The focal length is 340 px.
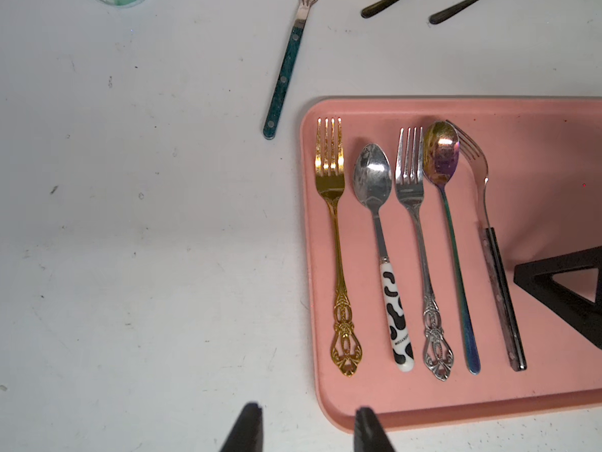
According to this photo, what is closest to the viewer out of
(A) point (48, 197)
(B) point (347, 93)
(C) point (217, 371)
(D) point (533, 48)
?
(C) point (217, 371)

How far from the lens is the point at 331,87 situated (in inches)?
13.38

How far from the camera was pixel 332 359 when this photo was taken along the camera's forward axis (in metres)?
0.278

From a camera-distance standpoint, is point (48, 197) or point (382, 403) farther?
point (48, 197)

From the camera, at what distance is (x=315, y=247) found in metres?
0.300

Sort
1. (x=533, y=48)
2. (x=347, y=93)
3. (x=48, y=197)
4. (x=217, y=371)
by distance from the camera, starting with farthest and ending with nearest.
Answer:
(x=533, y=48)
(x=347, y=93)
(x=48, y=197)
(x=217, y=371)

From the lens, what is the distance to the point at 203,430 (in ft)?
0.859

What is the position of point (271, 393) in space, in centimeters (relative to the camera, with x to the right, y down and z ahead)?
(-2.3, 12.4, 27.1)

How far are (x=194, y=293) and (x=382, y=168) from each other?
189mm

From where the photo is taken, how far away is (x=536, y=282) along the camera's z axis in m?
0.258

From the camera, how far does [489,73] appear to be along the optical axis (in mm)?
358

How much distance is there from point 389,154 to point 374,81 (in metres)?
0.077

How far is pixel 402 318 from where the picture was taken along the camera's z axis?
279 mm

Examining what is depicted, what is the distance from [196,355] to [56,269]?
13.1 centimetres

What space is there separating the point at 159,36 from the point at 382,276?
30.1 centimetres

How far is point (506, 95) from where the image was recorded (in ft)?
1.161

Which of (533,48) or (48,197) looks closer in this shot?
(48,197)

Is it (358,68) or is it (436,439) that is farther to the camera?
(358,68)

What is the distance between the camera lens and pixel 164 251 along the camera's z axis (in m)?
0.291

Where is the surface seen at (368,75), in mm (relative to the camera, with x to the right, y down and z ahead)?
(70, -144, 346)

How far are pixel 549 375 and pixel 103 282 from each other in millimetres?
384

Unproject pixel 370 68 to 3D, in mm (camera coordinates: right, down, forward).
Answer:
(72, -151, 348)

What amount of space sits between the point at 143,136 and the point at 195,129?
46mm
